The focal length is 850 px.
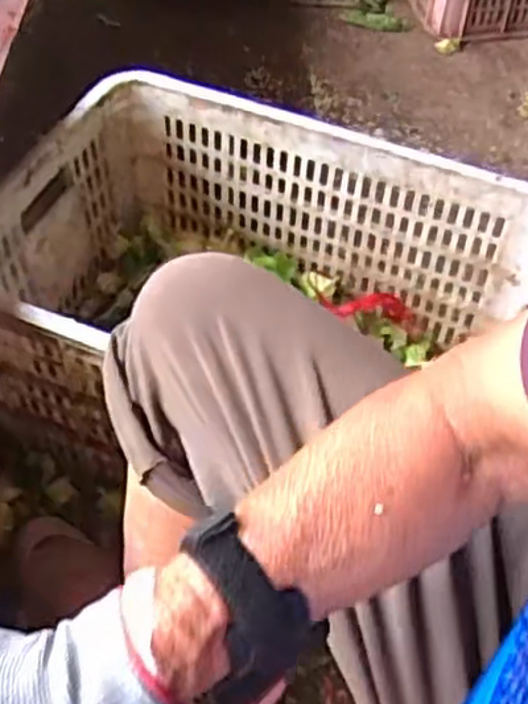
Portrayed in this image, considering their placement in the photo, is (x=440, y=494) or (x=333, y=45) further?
(x=333, y=45)

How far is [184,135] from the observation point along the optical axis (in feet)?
3.137

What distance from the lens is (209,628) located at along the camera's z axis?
359mm

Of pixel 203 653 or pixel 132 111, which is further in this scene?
pixel 132 111

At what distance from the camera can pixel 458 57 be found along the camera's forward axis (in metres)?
1.420

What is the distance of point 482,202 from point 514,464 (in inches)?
20.67

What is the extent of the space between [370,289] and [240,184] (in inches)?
8.02

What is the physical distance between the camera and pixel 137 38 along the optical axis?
4.786 feet

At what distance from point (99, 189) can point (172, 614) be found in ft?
2.315

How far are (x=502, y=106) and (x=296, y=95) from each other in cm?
34.4

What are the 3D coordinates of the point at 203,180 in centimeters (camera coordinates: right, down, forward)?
(-7.3, -20.8, 101.1)

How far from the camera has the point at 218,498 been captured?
1.813 ft

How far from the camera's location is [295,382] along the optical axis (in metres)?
0.530

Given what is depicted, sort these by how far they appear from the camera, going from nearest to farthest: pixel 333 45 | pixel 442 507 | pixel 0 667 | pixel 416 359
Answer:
1. pixel 0 667
2. pixel 442 507
3. pixel 416 359
4. pixel 333 45

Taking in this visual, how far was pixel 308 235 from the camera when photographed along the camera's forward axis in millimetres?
1006

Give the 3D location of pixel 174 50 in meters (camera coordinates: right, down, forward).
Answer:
(-0.160, -0.537, 1.462)

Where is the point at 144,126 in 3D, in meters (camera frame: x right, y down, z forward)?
(-0.139, -0.262, 0.961)

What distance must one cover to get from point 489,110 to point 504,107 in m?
0.029

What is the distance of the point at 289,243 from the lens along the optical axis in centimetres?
103.8

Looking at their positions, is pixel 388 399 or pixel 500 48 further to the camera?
pixel 500 48

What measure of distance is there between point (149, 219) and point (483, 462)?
2.534ft

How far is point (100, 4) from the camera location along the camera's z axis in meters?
1.432

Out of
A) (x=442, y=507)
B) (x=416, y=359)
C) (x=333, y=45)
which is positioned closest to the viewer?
(x=442, y=507)
